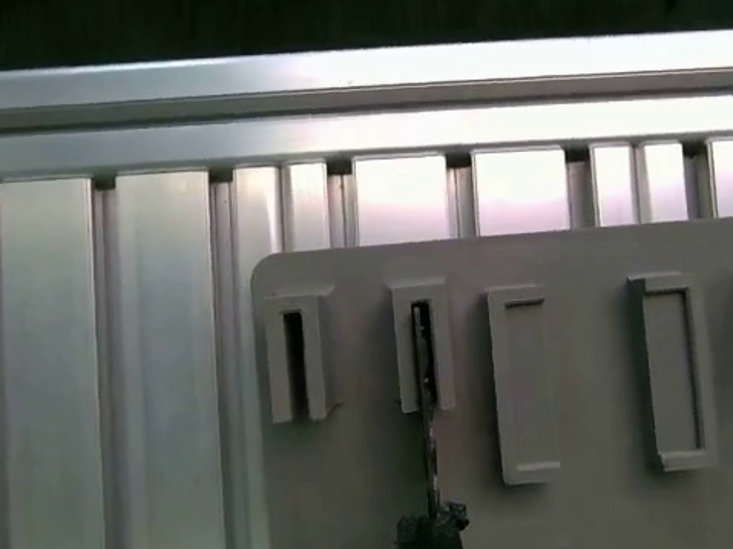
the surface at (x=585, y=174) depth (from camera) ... 20.1 centimetres
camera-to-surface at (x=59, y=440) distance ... 19.9 centimetres
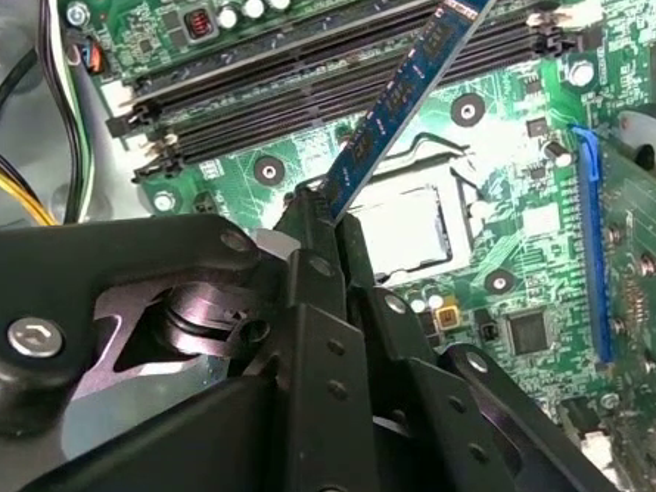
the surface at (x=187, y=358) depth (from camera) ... 11.0 centimetres
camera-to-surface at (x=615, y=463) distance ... 26.5 centimetres
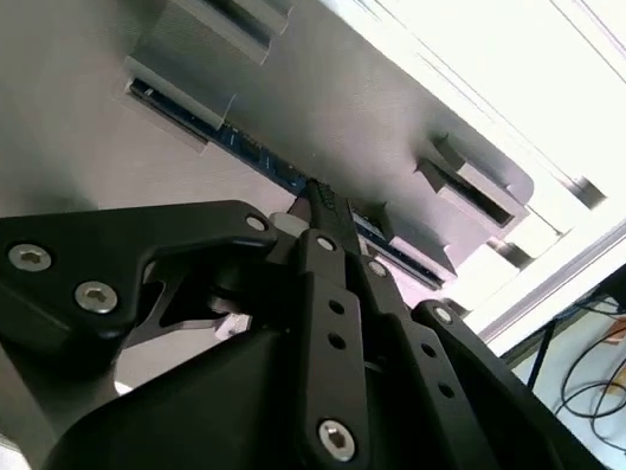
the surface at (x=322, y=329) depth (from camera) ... 8.7 centimetres
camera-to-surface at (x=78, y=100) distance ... 16.8 centimetres
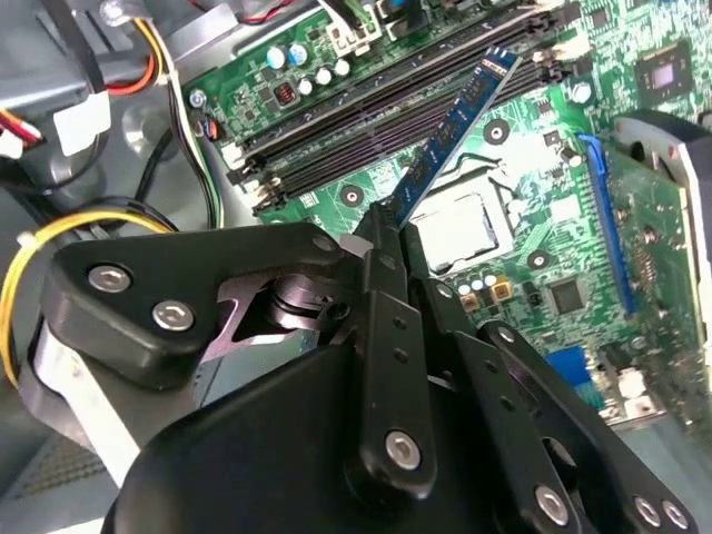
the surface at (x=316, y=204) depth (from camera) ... 22.8 centimetres
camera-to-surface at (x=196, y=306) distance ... 7.8 centimetres
